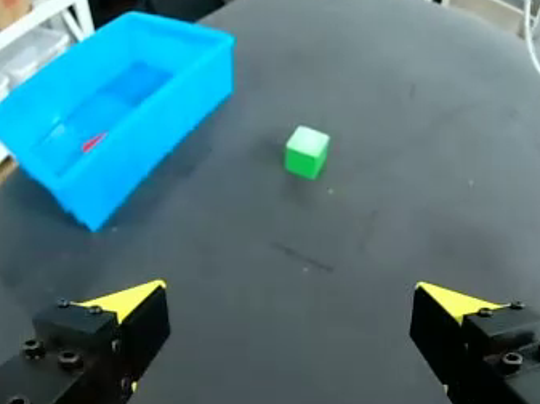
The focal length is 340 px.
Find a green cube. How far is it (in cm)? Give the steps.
Pixel: (305, 149)
Edge pixels: (297, 175), (314, 130)
Apparent size = sqrt((314 - 297)^2 + (175 - 130)^2) = 48 px
Physical size ≈ 4.2 cm
Depth = focal length * physical size / apparent size = 340 * 4.2 / 48 = 29.8 cm
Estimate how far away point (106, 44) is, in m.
0.347
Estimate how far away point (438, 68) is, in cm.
46.0
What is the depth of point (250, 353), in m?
0.198
